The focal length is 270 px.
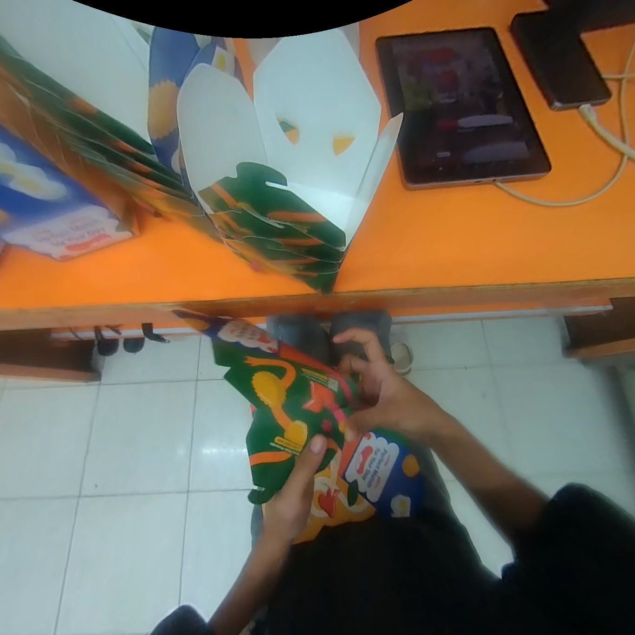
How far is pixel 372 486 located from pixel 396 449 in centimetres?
6.6

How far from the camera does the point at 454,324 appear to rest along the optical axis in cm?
107.1

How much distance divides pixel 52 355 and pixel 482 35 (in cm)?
139.6

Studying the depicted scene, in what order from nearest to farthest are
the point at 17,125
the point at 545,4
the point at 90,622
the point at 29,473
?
the point at 17,125, the point at 545,4, the point at 90,622, the point at 29,473

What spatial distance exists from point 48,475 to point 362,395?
1310 millimetres

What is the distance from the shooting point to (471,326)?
105.4 cm

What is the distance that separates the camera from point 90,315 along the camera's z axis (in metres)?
0.315

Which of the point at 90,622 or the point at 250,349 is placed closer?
the point at 250,349

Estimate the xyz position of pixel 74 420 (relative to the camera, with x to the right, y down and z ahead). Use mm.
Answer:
(-931, 394, 1039)

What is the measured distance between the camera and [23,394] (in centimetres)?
106.8

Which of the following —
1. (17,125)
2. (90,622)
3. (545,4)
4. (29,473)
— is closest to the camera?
(17,125)

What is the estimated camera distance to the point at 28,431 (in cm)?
102.8

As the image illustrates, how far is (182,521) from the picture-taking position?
3.136 ft

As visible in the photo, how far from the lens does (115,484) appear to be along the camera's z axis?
98.5cm

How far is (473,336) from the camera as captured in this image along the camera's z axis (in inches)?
41.57

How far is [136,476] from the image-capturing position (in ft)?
3.276

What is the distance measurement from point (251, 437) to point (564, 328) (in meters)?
1.335

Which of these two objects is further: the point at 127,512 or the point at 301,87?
the point at 127,512

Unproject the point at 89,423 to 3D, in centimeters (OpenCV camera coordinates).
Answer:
(-87.2, 40.5, 103.6)

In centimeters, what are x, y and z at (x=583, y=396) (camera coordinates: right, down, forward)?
(98.4, 29.3, 100.5)

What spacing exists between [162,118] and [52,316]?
0.288 metres

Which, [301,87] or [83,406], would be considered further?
[83,406]

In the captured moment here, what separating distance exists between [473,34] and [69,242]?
55.7 cm
